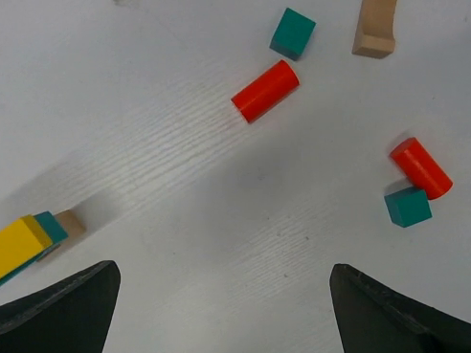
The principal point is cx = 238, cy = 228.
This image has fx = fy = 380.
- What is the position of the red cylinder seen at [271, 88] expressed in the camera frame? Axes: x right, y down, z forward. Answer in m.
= [0.025, -0.105, 0.280]
